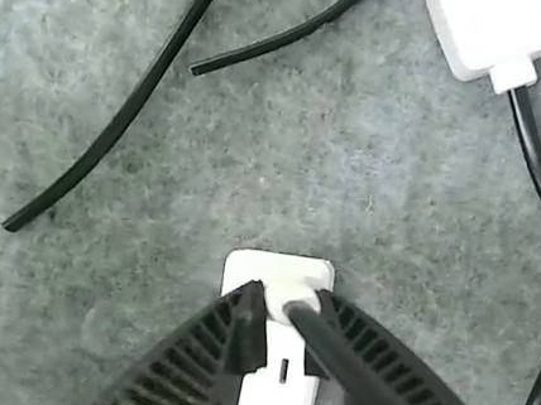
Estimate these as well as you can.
The camera is separated from the surface at (341, 206) by 0.180 metres.
The estimated depth of the surface at (109, 35) from the camera is 0.183 metres.
distance from the surface at (369, 211) to the surface at (491, 121) is roughly 0.046 metres
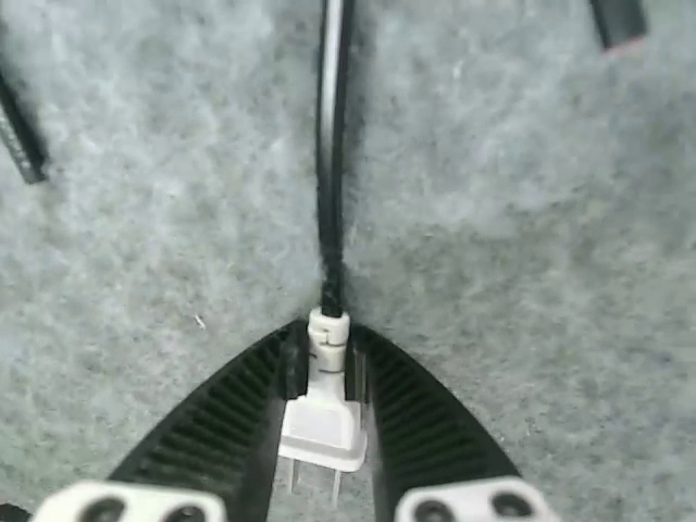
The camera is separated from the surface at (298, 359) by 0.110 metres.
The estimated depth of the surface at (76, 404) from the camera is 0.136 metres.
distance from the surface at (499, 34) to the surface at (595, 357) is roughly 0.080 metres
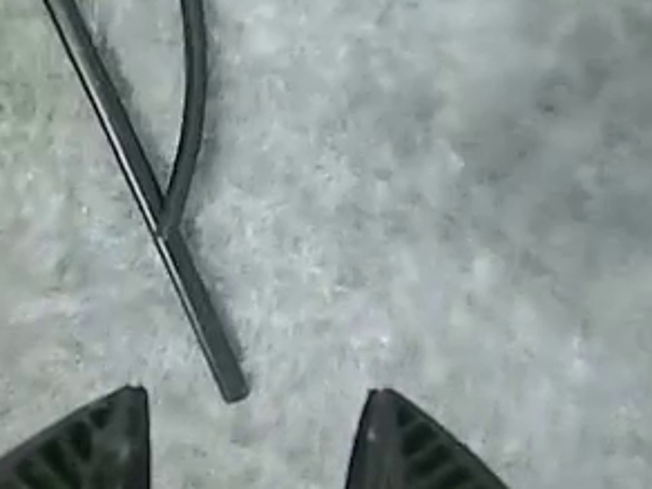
The camera is separated from the surface at (70, 304) by 0.204 metres.
The estimated depth of the surface at (423, 472) from the camera is 0.115 metres.
distance from the surface at (414, 445) to the surface at (588, 159) is roughly 0.103 metres
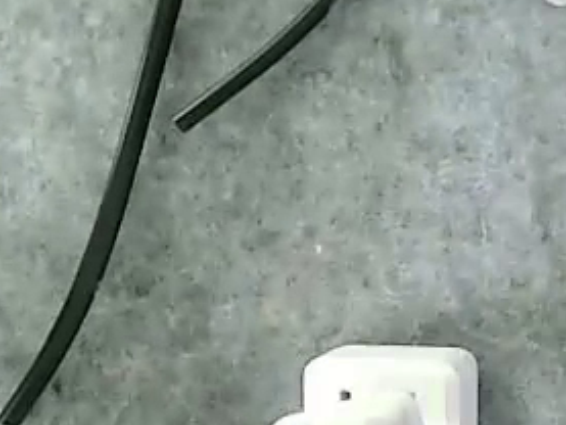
The camera is separated from the surface at (276, 280) by 0.215 metres.
The estimated depth of the surface at (413, 238) from the camera is 0.205 metres.
distance from the surface at (438, 423) to the surface at (276, 280) is roughly 0.059 metres
